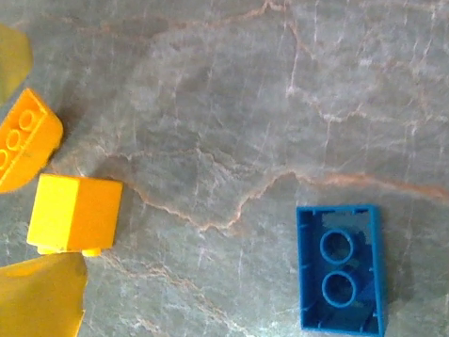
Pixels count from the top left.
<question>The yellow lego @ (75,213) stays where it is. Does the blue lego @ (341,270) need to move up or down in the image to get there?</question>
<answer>Up</answer>
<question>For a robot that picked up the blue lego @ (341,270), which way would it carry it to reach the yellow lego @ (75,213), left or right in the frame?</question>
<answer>Left</answer>
